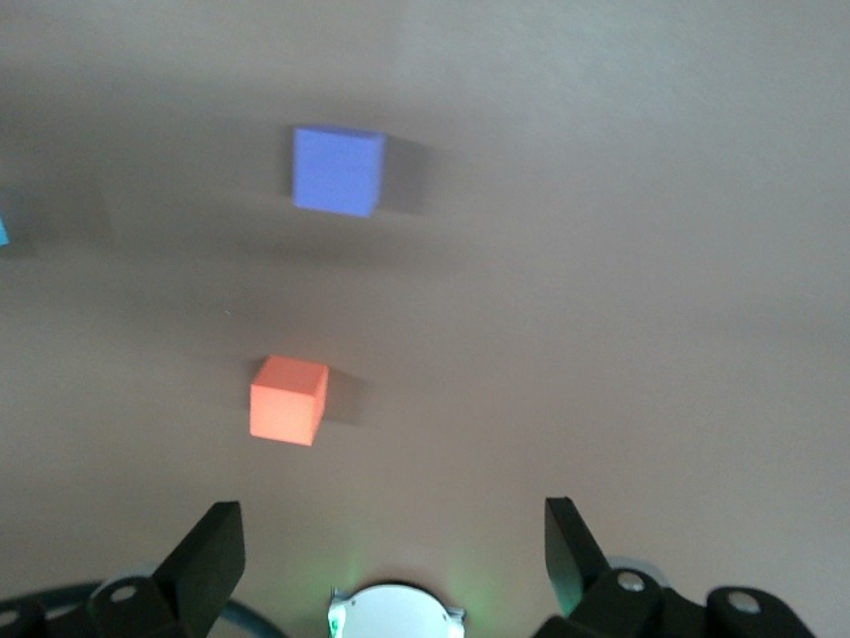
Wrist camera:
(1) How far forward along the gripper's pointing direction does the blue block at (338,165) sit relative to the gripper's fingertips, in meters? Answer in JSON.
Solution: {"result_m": 0.257}
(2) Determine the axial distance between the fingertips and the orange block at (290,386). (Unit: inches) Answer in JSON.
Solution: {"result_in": 13.4}
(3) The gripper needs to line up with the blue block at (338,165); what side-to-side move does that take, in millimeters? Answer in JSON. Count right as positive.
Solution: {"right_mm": -57}
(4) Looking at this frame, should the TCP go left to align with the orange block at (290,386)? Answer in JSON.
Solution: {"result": true}
